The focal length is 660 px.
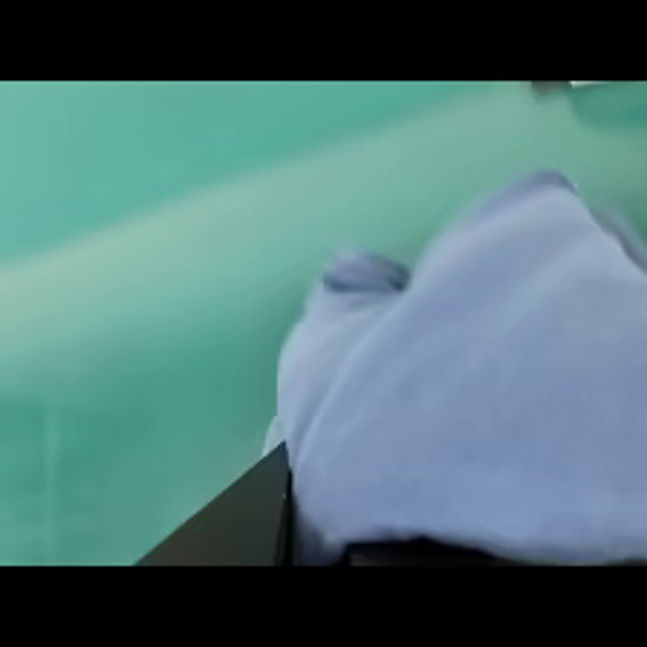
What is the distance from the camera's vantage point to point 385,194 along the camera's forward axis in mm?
558

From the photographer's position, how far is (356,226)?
0.56 metres

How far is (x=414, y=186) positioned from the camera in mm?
552

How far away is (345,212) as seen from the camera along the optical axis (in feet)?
1.86

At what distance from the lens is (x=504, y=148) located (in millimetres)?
535

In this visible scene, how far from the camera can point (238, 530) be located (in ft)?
0.38

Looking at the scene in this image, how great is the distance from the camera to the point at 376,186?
563mm
